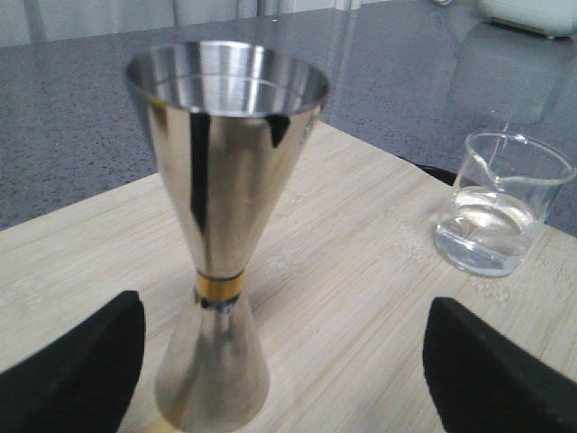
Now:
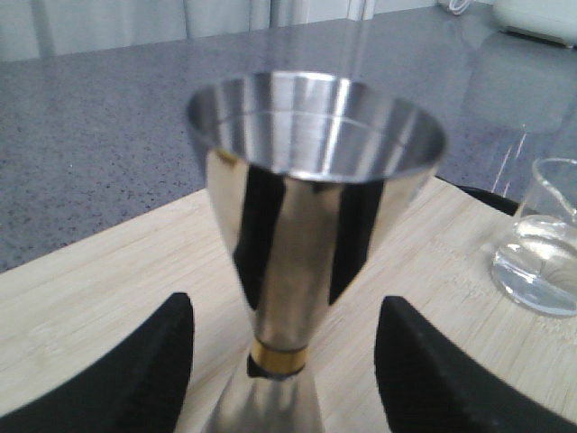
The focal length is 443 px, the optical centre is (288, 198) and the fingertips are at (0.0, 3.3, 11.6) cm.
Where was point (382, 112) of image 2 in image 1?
[284, 71]
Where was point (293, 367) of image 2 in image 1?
[230, 294]
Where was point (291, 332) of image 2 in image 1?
[225, 261]
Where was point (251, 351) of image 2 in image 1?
[195, 282]
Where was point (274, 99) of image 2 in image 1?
[203, 65]
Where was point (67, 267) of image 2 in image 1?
[48, 230]
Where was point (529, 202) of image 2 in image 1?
[466, 174]
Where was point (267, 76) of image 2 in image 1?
[196, 45]
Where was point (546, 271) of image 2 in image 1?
[483, 238]
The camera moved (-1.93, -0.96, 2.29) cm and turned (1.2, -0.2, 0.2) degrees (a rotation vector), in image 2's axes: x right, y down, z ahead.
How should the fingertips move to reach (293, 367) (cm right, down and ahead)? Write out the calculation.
In image 1: (230, 294)
Lens distortion: small
Corrected for the turn = (230, 294) rotated by (-1.2, 0.2, -0.2) degrees = (232, 304)
Shift in y = 304 - 367 = -63 px
Pixels from centre = 304 - 198 = 106 px
Depth = (focal length · move down - pixels from centre · move ahead) / shift = (443 · (-0.96) - 106 · 2.29) / (-63) = (-425.28 - 242.74) / (-63) = -668.02 / (-63) = 10.6 cm
Right of the camera = (x - centre x) · depth / focal length = (293 - 288) · 10.6 / 443 = 0.1 cm
Down from the camera = (y - centre y) · depth / focal length = (367 - 198) · 10.6 / 443 = 4.0 cm
From the fingertips = (right, down, depth) - fingertips = (0.1, 4.0, 10.6) - (0.0, 3.3, 11.6) = (0.1, 0.7, -1.0) cm
Between the fingers? yes
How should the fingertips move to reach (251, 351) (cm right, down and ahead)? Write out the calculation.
In image 1: (195, 282)
Lens distortion: small
Corrected for the turn = (195, 282) rotated by (-1.2, 0.2, -0.2) degrees = (197, 292)
Shift in y = 292 - 351 = -59 px
Pixels from centre = 292 - 198 = 94 px
Depth = (focal length · move down - pixels from centre · move ahead) / shift = (443 · (-0.96) - 94 · 2.29) / (-59) = (-425.28 - 215.26) / (-59) = -640.54 / (-59) = 10.9 cm
Right of the camera = (x - centre x) · depth / focal length = (251 - 288) · 10.9 / 443 = -0.9 cm
Down from the camera = (y - centre y) · depth / focal length = (351 - 198) · 10.9 / 443 = 3.8 cm
From the fingertips = (right, down, depth) - fingertips = (-0.9, 3.8, 10.9) - (0.0, 3.3, 11.6) = (-0.9, 0.5, -0.7) cm
Between the fingers? yes
